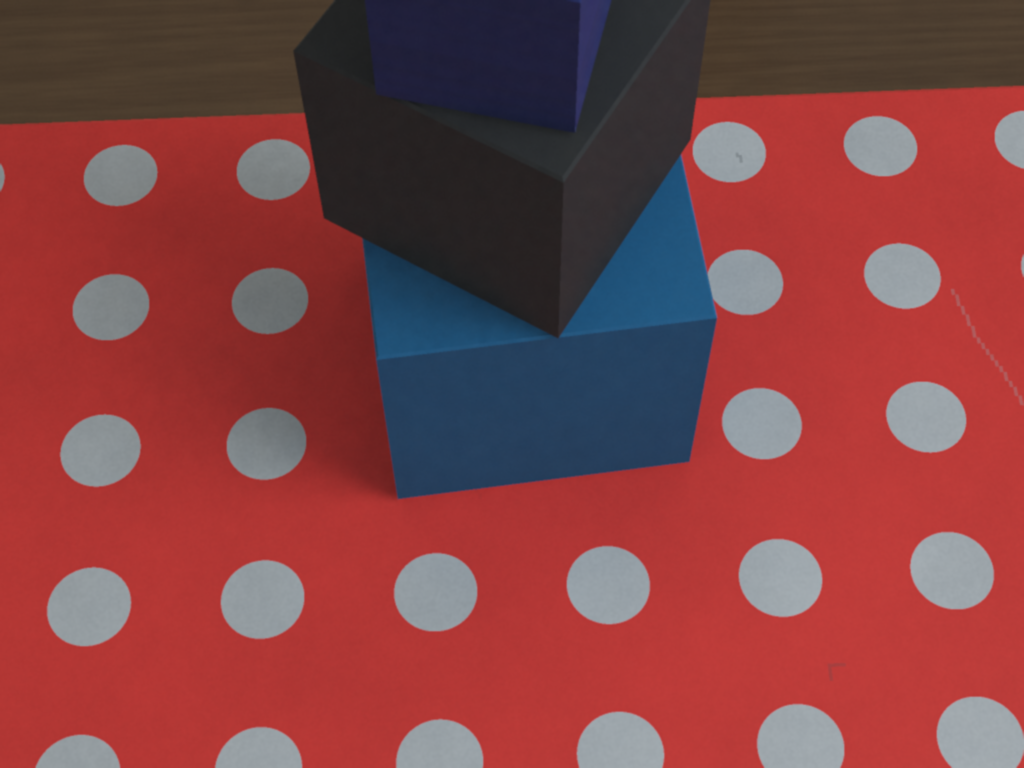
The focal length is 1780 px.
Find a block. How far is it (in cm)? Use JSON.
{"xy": [503, 176], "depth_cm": 25.2}
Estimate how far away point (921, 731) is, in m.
0.311
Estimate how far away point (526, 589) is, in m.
0.323
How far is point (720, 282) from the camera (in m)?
0.353
